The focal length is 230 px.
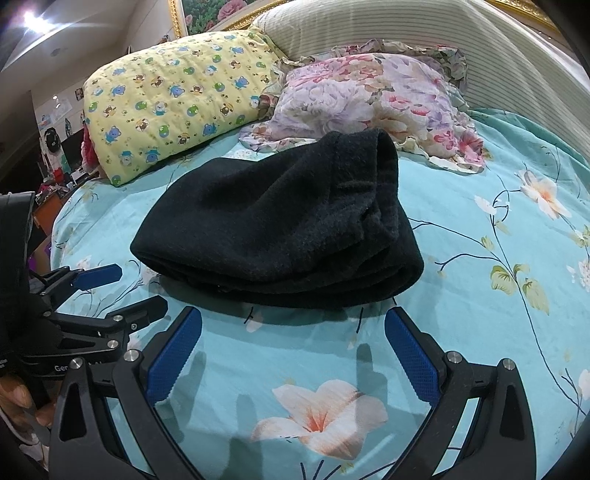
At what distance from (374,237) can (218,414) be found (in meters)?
0.143

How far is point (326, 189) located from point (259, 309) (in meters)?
0.101

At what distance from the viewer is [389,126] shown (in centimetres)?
31.4

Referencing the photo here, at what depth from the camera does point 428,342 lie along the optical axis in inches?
2.98

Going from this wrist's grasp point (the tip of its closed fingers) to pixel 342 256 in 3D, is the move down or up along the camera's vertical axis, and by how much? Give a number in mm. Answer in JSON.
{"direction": "up", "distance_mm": 29}

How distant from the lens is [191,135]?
414 millimetres

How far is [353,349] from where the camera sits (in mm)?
133

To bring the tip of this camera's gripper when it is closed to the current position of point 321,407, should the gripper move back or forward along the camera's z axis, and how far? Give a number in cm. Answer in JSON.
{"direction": "back", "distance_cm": 2.1}

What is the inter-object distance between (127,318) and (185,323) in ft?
0.218

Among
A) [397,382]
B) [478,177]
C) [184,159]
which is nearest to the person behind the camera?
[397,382]

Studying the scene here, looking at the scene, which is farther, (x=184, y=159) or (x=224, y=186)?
(x=184, y=159)

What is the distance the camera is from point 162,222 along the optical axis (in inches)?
6.97

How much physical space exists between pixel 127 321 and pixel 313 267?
128mm

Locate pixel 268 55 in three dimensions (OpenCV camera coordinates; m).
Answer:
(-0.067, -0.500, 0.450)

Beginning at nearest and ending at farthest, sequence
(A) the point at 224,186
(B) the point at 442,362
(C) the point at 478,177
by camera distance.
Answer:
(B) the point at 442,362 < (A) the point at 224,186 < (C) the point at 478,177

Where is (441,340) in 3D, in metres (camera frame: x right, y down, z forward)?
(0.102, 0.067, 0.120)

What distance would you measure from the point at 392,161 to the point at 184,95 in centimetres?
46.4

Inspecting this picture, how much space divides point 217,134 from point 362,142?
0.434 m

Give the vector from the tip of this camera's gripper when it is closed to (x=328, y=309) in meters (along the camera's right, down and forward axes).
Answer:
(0.024, 0.012, 0.029)

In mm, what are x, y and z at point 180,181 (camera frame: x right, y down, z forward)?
(-118, -64, 209)

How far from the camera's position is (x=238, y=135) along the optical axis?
1.526 ft

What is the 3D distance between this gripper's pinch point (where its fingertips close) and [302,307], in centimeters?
3.4

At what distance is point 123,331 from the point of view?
4.09 inches

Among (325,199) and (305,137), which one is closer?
(325,199)

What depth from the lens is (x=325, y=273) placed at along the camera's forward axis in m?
0.126

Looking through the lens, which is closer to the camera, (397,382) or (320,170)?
(397,382)

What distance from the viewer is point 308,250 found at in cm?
12.2
